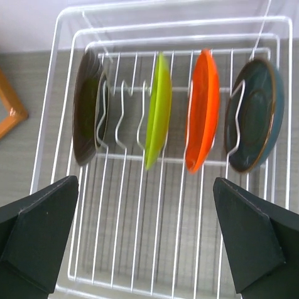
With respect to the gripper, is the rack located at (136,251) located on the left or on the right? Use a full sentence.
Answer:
For alignment with the rack located at (136,251), the direction of travel is left.
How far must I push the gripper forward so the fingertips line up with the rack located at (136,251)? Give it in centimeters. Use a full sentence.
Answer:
The fingertips would draw level with the rack located at (136,251) after a forward move of 3.9 cm.
